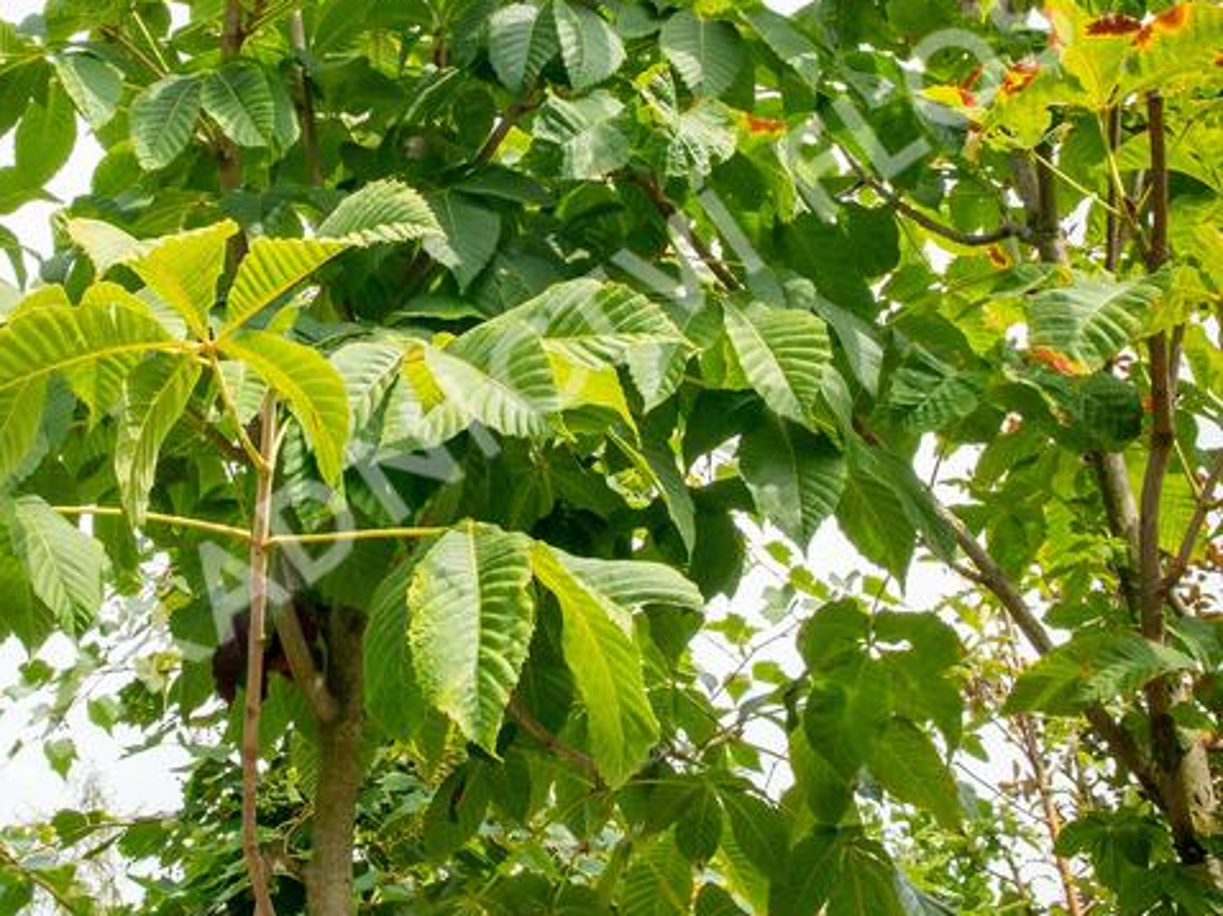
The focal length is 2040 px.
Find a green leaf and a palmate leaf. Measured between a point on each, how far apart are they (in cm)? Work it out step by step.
Green leaf: pixel (31, 367), depth ≈ 163.4 cm
Palmate leaf: pixel (599, 666), depth ≈ 171.1 cm
Difference in the image plane ≈ 52.4 cm
Depth difference = 171.1 - 163.4 = 7.7 cm
Distance = sqrt(difference in the image plane^2 + depth difference^2) = sqrt(52.4^2 + 7.7^2) = 53.0 cm
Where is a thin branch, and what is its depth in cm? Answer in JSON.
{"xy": [254, 725], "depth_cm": 166.9}
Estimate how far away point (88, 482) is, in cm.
242.4
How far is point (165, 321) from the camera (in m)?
1.644
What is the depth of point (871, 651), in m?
2.292
